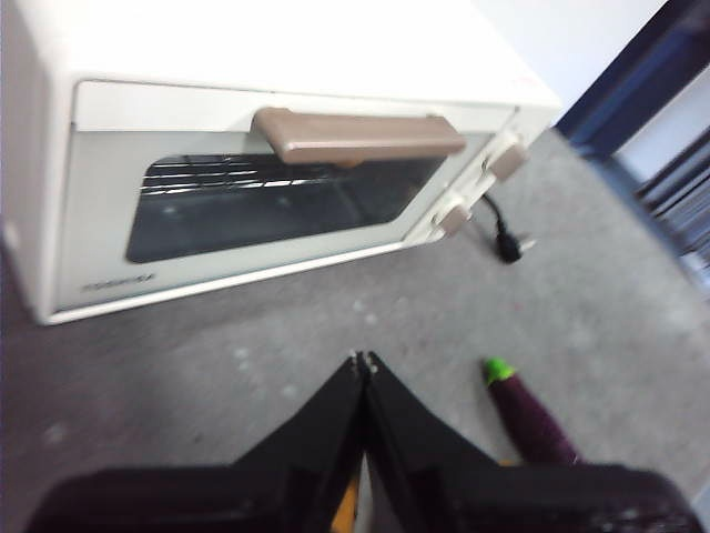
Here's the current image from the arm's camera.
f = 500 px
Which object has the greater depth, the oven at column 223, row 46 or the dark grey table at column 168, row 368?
the dark grey table
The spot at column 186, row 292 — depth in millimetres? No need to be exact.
350 mm
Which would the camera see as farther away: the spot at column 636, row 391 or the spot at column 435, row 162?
the spot at column 636, row 391
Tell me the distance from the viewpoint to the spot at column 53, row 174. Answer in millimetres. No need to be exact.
213 mm
